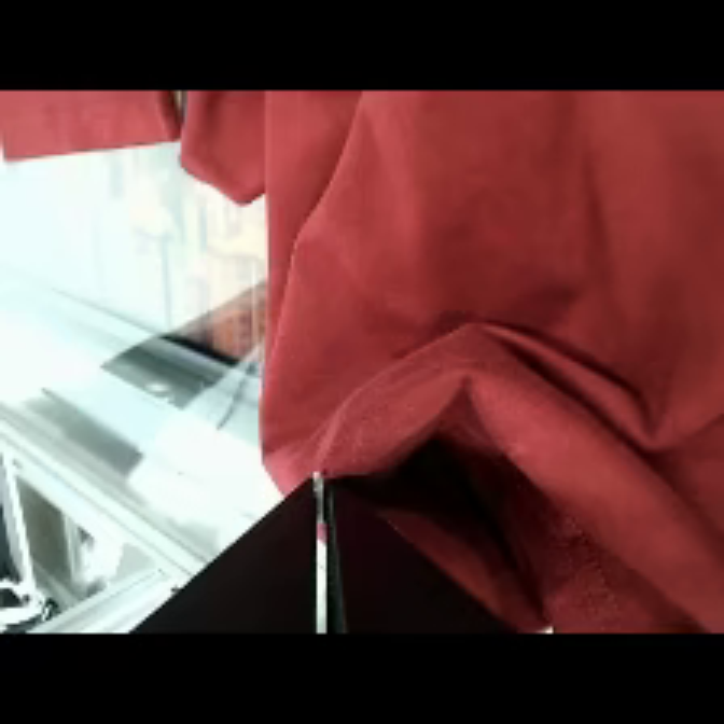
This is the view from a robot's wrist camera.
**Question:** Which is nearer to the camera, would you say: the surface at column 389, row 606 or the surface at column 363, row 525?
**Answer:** The surface at column 389, row 606

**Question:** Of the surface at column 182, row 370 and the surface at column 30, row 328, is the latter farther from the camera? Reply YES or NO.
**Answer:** YES

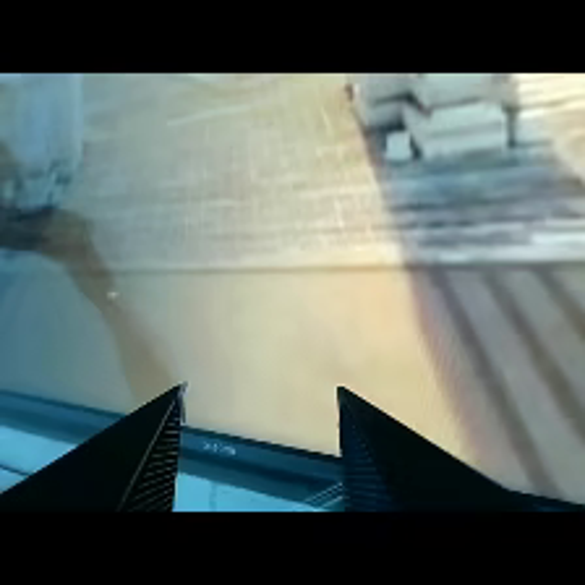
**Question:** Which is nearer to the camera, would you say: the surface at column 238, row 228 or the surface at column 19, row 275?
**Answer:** The surface at column 238, row 228

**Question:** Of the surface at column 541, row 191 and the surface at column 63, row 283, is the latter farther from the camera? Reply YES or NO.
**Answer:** YES

